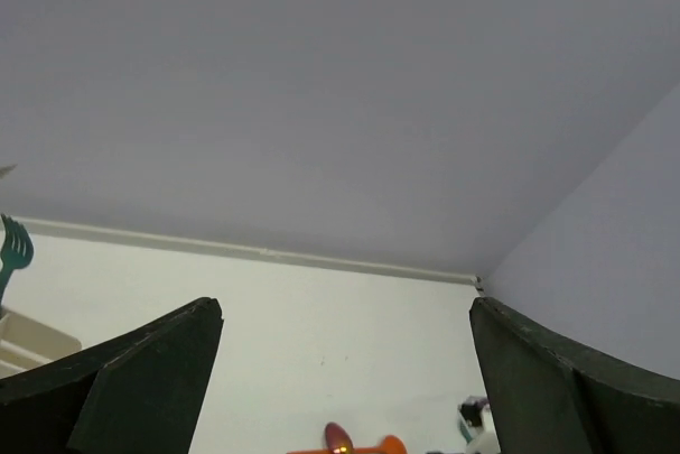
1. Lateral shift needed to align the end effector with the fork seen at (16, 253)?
Approximately 26.1 cm to the left.
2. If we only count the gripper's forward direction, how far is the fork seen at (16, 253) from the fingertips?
Close to 13.3 cm.
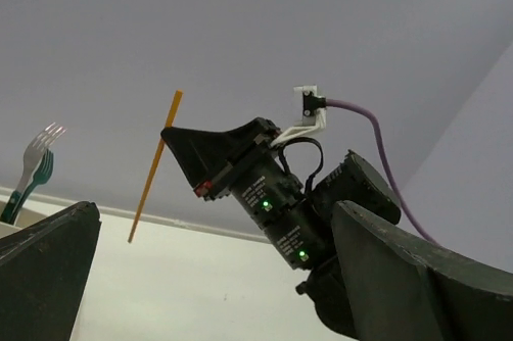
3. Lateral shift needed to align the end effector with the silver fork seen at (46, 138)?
Approximately 21.2 cm to the left.
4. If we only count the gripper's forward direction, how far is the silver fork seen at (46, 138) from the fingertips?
Close to 24.3 cm.
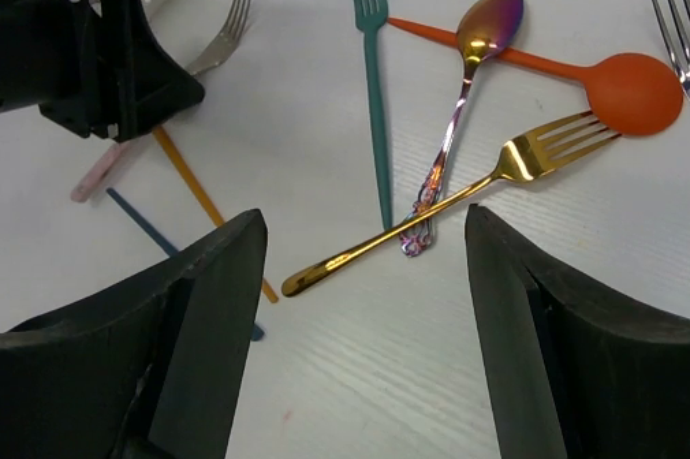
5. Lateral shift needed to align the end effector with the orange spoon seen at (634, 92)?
Approximately 12.7 cm to the right.
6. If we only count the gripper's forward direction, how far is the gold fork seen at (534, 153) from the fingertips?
Close to 8.8 cm.
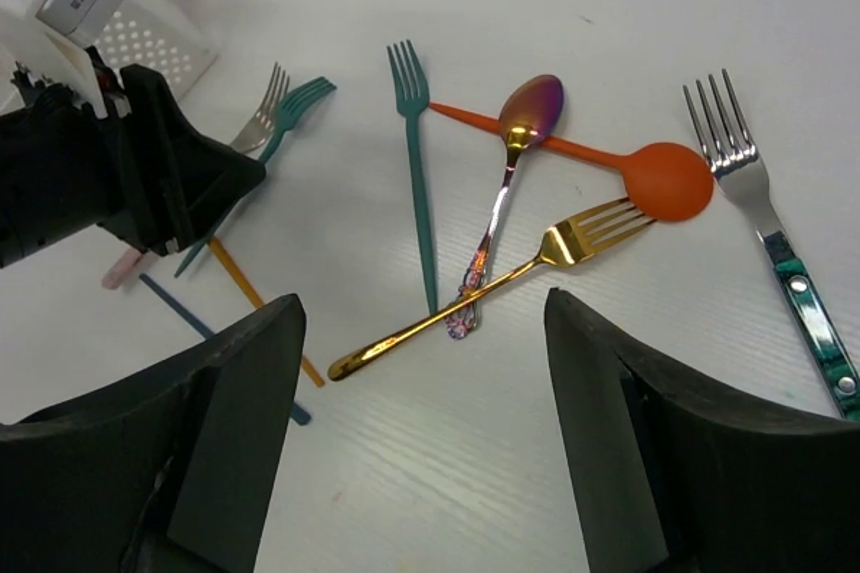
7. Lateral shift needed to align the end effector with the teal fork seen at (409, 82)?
Approximately 1.6 cm to the left.
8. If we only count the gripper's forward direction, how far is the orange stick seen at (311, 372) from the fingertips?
Close to 8.0 cm.
